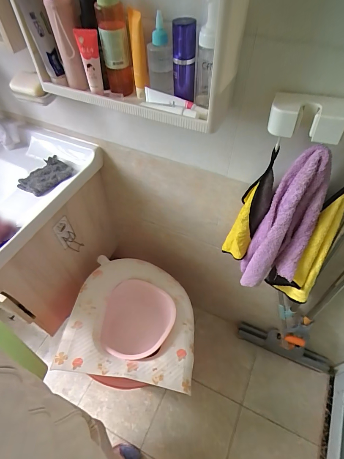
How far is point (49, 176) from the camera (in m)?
0.772
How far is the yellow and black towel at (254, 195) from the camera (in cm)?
63.9
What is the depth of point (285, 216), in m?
0.565
